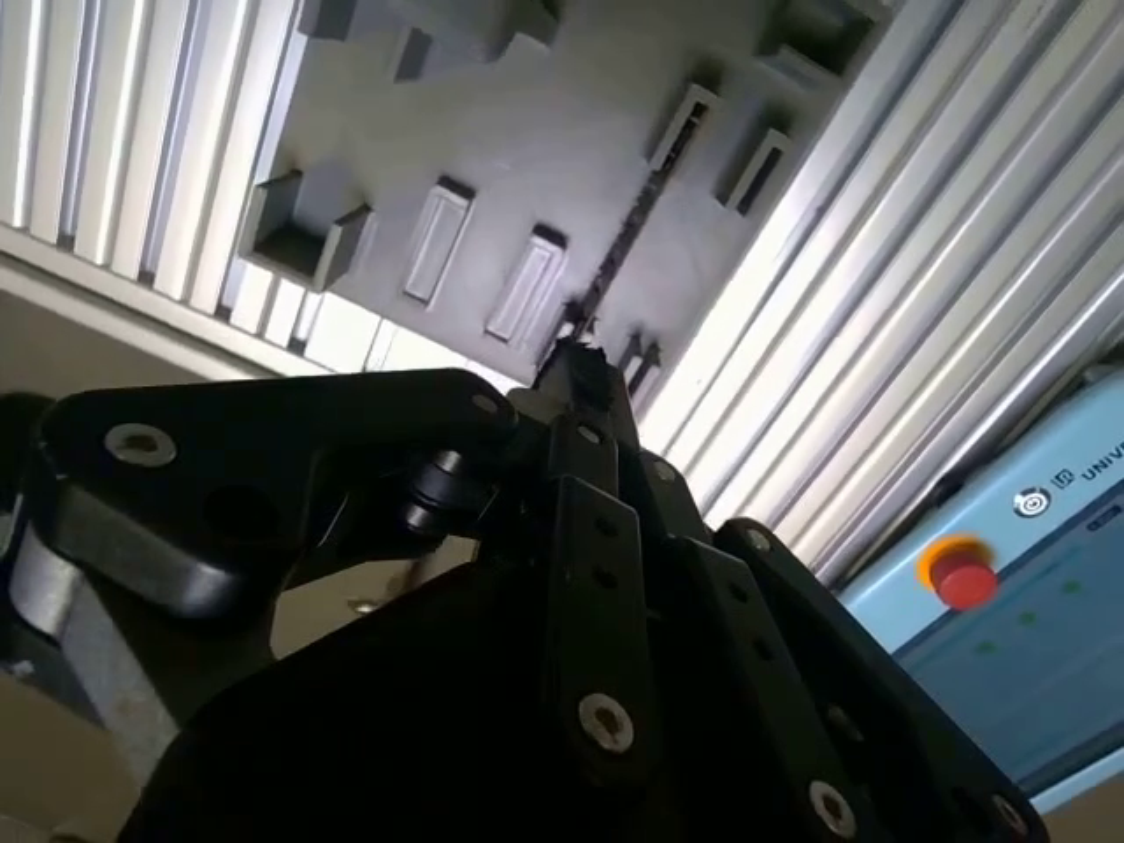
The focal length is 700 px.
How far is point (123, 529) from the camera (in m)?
0.064
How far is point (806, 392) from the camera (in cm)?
35.6
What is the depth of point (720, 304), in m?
0.338
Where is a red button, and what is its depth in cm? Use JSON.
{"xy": [966, 580], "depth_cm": 34.3}
